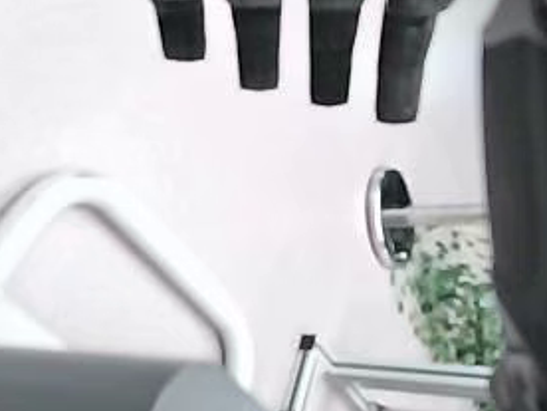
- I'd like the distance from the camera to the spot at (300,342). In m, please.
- 1.25 m
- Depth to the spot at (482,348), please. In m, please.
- 1.68 m
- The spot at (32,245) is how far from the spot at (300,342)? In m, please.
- 0.67 m
